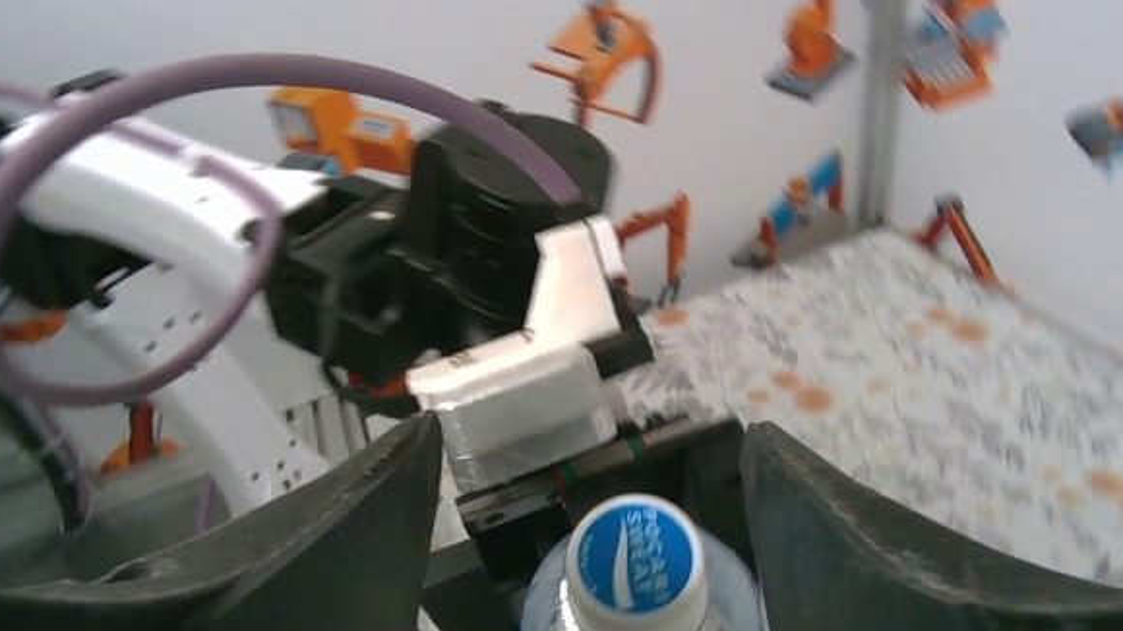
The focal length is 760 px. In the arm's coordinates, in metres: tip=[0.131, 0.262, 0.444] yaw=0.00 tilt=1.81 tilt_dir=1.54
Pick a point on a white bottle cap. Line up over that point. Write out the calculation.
White bottle cap: pixel (637, 581)
Spot straight below the gripper: (606, 517)
Error right in the picture: about 0.005 m
Error up in the picture: about -0.012 m
Picture right, in the arm's axes = (cos(yaw), sin(yaw)) = (cos(0.00), sin(0.00)) = (1.000, 0.000)
Picture up, in the arm's axes = (-sin(yaw), cos(yaw)) = (0.000, 1.000)
Move = error right * picture right + error up * picture up = 0.005 * (1.000, 0.000) + (-0.012) * (0.000, 1.000) = (0.005, -0.012) m
Goal = tip + move = (0.131, 0.262) + (0.005, -0.012) = (0.136, 0.250) m
Length of the move = sqrt(0.005^2 + (-0.012)^2) = 0.013 m
Already lined up (within 0.02 m)? 0.013 < 0.02, so yes
